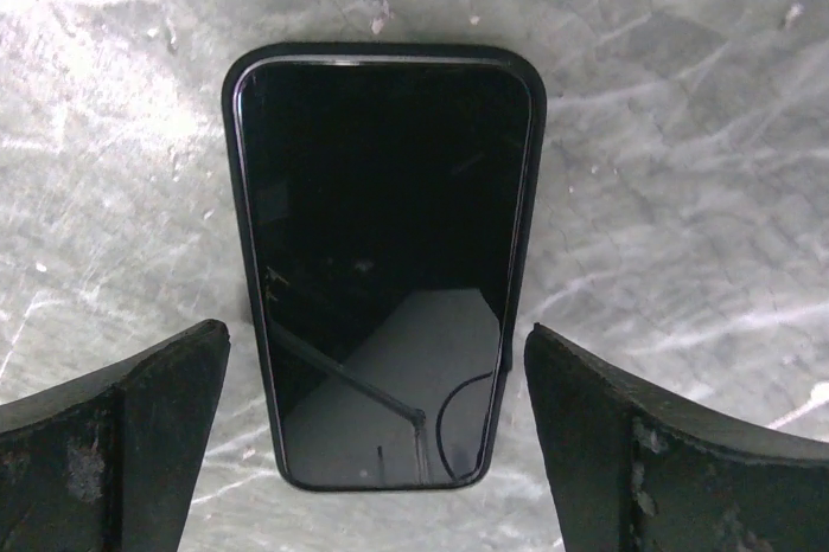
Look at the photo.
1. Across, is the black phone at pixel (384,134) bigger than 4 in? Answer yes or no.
No.
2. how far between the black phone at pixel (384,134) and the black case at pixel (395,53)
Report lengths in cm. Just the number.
1.8
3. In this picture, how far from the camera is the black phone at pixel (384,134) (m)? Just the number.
0.121
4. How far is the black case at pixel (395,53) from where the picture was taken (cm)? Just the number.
11.2
